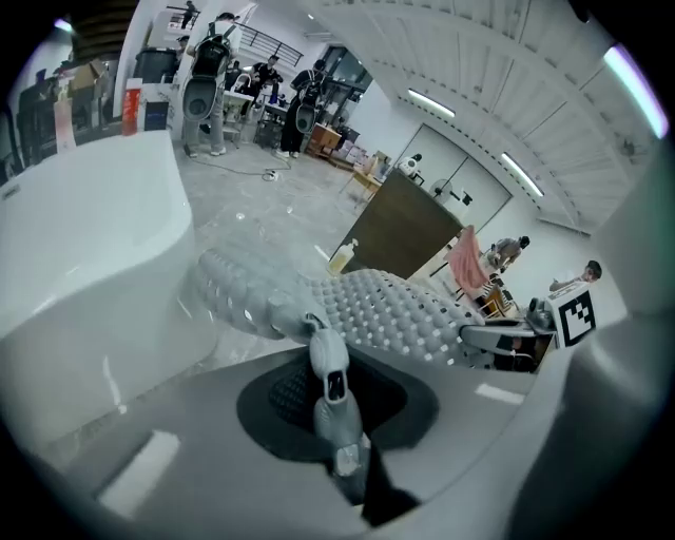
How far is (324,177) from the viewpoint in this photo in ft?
8.647

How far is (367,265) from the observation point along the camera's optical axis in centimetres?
103.9

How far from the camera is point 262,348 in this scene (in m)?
0.617

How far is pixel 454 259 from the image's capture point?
1.832 m

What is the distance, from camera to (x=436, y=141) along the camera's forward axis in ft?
11.865

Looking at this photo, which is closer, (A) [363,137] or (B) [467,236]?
(B) [467,236]

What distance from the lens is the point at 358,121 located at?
4.466 m

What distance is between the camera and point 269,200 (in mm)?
1356

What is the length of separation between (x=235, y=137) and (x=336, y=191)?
190.7cm

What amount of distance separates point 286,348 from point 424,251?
0.858m

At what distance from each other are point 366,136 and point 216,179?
18.129 ft

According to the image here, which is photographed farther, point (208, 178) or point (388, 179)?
point (208, 178)

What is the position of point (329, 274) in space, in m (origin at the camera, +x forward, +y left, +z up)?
(1.116, 0.034, -0.049)

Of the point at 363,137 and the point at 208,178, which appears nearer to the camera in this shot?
the point at 208,178

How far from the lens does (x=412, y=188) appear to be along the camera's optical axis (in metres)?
0.718

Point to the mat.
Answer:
(397, 311)

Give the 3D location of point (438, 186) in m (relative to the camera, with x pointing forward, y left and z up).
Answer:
(3.765, -2.951, 2.326)

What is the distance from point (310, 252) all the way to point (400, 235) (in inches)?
25.16
